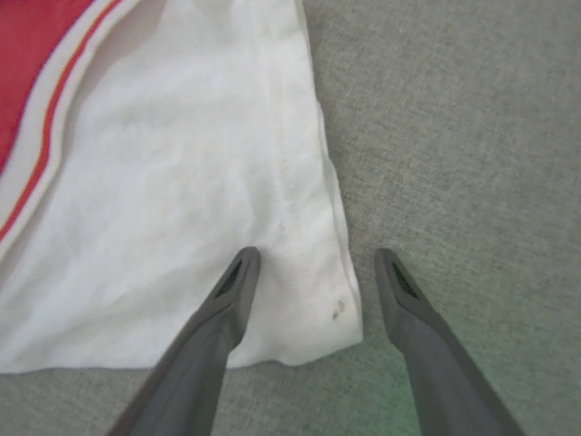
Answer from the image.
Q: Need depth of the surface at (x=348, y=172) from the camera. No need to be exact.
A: 10 cm
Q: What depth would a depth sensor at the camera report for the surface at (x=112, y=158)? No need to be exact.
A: 11 cm
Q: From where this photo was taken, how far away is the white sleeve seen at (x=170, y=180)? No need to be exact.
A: 10 cm
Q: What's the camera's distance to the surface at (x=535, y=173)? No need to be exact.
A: 10 cm
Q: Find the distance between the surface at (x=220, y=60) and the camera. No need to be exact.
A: 11 cm
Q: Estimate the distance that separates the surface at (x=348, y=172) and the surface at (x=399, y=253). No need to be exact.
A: 3 cm
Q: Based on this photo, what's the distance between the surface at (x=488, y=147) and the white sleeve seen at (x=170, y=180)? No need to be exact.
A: 11 cm
